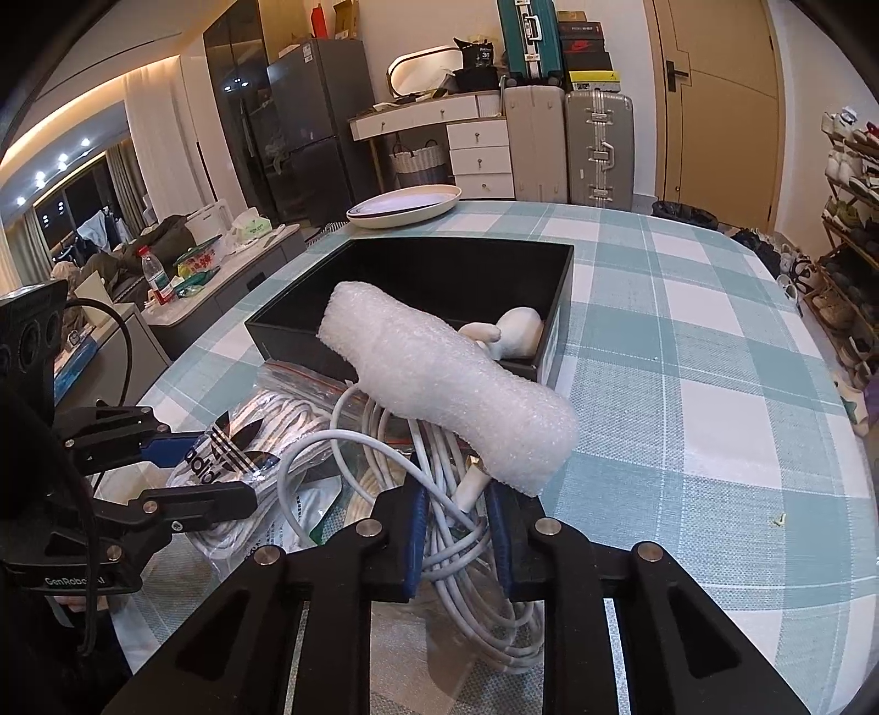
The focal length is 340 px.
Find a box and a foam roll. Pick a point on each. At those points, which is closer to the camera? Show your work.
Box: pixel (462, 281), depth ≈ 23.7 cm
Foam roll: pixel (422, 370), depth ≈ 9.0 cm
Compare the depths: 9.0 < 23.7
Answer: foam roll
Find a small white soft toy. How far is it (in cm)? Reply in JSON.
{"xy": [517, 334], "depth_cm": 20.7}
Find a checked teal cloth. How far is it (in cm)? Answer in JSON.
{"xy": [718, 447], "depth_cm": 15.3}
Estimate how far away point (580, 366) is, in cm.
21.7
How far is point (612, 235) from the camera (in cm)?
37.3
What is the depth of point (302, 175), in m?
1.928
